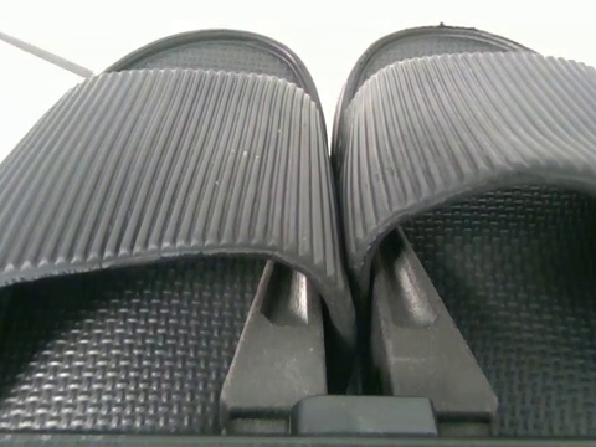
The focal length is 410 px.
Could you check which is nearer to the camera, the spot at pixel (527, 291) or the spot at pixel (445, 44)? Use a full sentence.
For the spot at pixel (527, 291) versus the spot at pixel (445, 44), closer to the camera is the spot at pixel (527, 291).
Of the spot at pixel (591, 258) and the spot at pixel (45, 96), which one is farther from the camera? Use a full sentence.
Given the spot at pixel (45, 96) and the spot at pixel (591, 258), the farther one from the lens is the spot at pixel (45, 96).
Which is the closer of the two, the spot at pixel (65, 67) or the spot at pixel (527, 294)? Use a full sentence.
The spot at pixel (65, 67) and the spot at pixel (527, 294) differ in depth, and the closer of them is the spot at pixel (527, 294).
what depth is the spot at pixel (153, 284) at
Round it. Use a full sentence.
The camera is separated from the spot at pixel (153, 284) by 0.10 m.
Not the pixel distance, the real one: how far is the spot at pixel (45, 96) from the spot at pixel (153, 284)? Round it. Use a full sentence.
A string stretched from the spot at pixel (45, 96) to the spot at pixel (153, 284) would measure 1.61 m.
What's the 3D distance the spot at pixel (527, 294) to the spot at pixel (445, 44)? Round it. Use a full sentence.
A string stretched from the spot at pixel (527, 294) to the spot at pixel (445, 44) would measure 0.09 m.
